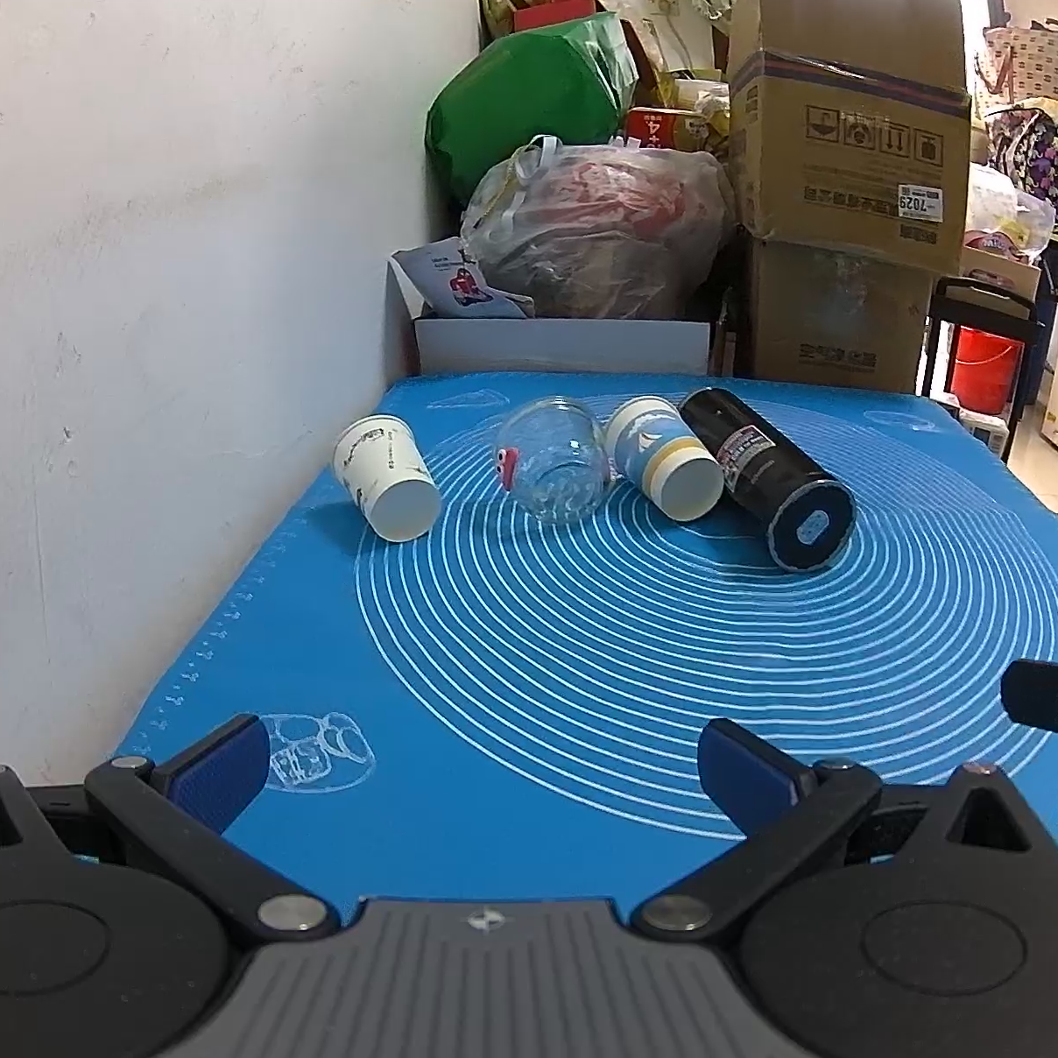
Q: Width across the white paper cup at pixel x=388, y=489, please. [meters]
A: About 0.055 m.
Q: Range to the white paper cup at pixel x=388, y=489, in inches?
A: Roughly 16.5 in from the viewpoint.
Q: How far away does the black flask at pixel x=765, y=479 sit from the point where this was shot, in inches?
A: Somewhere near 15.2 in.
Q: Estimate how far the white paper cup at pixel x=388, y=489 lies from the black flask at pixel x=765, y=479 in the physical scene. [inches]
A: The distance is about 9.5 in.
